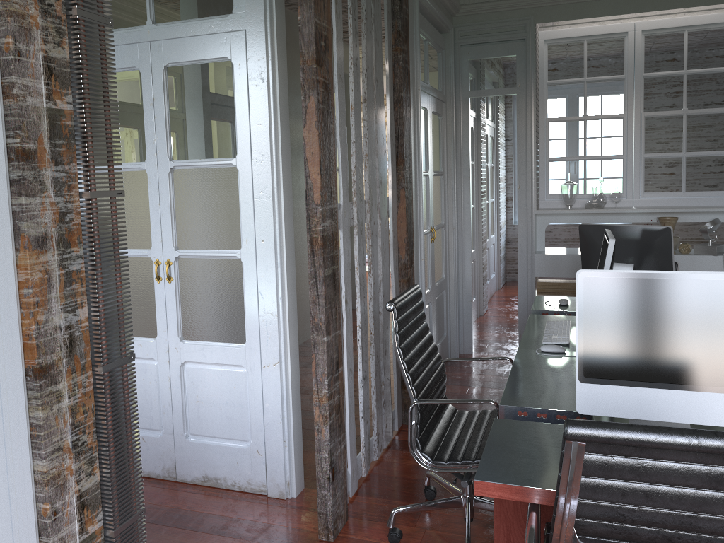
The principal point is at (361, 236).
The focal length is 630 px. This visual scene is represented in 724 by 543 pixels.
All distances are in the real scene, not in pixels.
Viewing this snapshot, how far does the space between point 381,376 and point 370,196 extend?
100 cm

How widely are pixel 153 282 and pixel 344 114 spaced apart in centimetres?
127

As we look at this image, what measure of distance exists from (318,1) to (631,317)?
5.33 ft

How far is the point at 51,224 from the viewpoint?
4.34 ft

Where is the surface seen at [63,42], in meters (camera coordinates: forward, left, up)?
(1.35, 0.64, 0.42)

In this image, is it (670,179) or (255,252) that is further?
(670,179)

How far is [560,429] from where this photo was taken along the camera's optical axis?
6.17 ft

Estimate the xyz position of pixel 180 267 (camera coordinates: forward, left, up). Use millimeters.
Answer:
(3059, 886, -152)

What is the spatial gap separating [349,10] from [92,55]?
5.75 feet

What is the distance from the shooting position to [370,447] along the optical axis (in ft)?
10.7

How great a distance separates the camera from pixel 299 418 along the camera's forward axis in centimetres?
302

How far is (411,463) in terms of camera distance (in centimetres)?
330

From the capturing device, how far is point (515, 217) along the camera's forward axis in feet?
29.1

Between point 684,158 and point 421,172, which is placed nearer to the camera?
point 421,172

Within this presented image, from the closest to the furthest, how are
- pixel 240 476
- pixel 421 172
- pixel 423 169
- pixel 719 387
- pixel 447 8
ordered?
pixel 719 387, pixel 240 476, pixel 421 172, pixel 423 169, pixel 447 8

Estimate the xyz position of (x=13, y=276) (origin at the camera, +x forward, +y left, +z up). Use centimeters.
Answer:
(125, 69, -8)

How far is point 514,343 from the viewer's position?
558cm

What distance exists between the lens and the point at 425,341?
273 cm

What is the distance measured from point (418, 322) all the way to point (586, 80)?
3.32 m

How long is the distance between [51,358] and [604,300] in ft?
4.73

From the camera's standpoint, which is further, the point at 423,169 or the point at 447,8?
the point at 447,8

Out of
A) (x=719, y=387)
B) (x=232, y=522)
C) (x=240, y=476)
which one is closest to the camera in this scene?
(x=719, y=387)

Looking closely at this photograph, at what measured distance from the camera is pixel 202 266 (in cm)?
302
